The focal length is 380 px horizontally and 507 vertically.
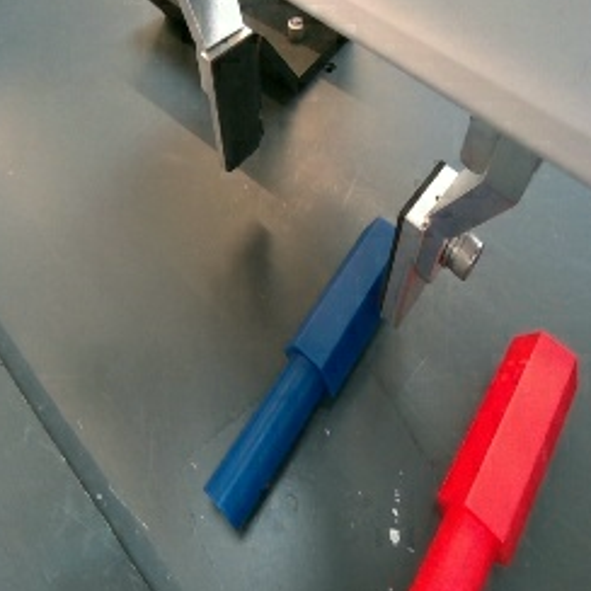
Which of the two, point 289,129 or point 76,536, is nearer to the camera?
point 76,536

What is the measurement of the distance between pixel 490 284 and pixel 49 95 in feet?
0.85

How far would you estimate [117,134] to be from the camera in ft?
0.69

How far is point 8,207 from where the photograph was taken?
0.19m

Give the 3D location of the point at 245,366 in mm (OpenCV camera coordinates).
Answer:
(-19, 21, 148)

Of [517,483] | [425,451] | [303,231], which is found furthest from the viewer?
[303,231]

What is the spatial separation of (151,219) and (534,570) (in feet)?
0.60

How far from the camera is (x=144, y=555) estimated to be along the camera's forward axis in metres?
0.12

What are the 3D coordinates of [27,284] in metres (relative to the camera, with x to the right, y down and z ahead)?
(-0.122, -0.004, 0.169)

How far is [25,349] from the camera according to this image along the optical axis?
0.508ft

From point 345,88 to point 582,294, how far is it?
142mm

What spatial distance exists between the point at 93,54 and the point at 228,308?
0.18m

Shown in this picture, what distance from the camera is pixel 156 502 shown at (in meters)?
0.13

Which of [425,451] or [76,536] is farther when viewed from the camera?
[425,451]

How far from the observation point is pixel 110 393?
145 mm

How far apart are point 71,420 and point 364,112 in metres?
0.18

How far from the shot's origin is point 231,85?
15.5 centimetres

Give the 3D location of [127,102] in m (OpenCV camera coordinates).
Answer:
(-0.100, -0.086, 0.222)

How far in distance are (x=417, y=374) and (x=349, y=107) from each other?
0.403 feet

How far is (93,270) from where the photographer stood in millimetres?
171

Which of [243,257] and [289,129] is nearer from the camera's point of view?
[243,257]

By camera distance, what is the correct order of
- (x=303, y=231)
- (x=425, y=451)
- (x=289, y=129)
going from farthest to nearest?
1. (x=289, y=129)
2. (x=303, y=231)
3. (x=425, y=451)

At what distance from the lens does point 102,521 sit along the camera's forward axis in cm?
11.6
